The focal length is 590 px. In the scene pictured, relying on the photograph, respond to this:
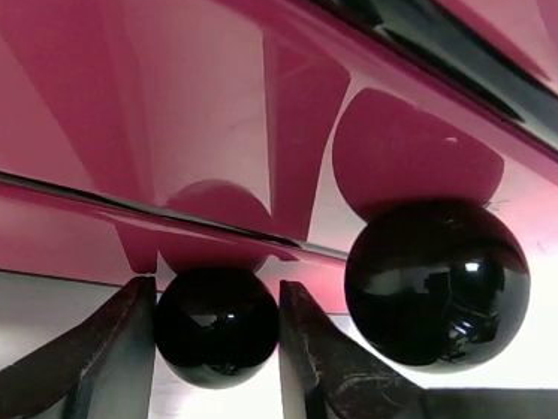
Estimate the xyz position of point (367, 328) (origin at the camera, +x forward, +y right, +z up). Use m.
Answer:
(0.104, 0.015, -0.021)

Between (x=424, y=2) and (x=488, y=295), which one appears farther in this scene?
(x=488, y=295)

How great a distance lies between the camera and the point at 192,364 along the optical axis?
5.14 inches

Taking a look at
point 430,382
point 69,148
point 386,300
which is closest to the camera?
point 69,148

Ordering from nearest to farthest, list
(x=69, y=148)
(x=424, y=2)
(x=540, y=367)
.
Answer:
(x=424, y=2), (x=69, y=148), (x=540, y=367)

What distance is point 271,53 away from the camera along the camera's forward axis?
0.206 ft

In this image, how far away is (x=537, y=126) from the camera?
0.269ft

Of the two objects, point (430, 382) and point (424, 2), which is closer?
point (424, 2)

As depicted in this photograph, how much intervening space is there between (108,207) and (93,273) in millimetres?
46

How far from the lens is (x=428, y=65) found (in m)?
0.067

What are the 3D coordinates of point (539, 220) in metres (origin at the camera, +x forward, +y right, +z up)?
(0.117, 0.050, -0.002)

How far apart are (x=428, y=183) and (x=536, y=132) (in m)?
0.019

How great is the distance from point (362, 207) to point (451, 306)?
0.023m

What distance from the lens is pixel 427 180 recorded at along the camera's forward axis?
0.096m

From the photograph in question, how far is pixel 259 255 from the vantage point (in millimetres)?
132

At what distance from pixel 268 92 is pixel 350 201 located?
38 millimetres

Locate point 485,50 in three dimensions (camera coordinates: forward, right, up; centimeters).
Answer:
(6.6, 2.2, 1.7)

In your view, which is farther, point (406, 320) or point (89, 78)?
point (406, 320)

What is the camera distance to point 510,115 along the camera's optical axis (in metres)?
0.079

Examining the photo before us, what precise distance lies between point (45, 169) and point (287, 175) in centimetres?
3.6

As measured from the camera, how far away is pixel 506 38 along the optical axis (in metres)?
0.064

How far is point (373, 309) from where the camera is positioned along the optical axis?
101 mm
